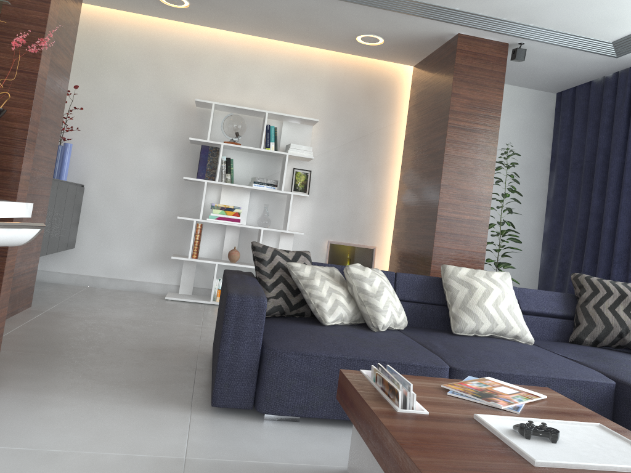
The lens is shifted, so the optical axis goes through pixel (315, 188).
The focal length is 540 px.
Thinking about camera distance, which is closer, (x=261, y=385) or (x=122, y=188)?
(x=261, y=385)

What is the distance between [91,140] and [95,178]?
1.15 ft

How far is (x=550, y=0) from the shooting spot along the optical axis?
12.1 feet

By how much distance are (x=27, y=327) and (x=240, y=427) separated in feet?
5.83

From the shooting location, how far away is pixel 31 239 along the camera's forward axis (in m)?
1.81

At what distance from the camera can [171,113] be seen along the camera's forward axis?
518 centimetres

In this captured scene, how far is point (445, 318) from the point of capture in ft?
10.8

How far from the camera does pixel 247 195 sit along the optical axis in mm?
5240

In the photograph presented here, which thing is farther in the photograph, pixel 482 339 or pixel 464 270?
pixel 464 270

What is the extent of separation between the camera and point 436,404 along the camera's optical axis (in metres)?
1.62

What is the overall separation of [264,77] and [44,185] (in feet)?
7.80

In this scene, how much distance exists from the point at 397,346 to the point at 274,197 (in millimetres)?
2938

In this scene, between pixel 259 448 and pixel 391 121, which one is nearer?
pixel 259 448

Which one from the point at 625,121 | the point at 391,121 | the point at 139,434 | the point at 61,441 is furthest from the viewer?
the point at 391,121

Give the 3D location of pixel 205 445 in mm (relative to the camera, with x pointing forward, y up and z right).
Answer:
(1927, -913, -390)

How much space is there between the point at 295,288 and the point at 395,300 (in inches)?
22.3

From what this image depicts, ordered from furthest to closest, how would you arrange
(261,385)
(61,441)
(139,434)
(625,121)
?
(625,121) → (261,385) → (139,434) → (61,441)

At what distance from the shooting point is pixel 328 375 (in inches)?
89.1

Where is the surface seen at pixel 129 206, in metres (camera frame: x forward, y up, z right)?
(5.07, -0.17, -1.74)

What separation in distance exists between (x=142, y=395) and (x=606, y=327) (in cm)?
265

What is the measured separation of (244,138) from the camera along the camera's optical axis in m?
5.29

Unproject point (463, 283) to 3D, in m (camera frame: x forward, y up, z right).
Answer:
(3.20, -0.56, 0.87)

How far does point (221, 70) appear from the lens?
528cm
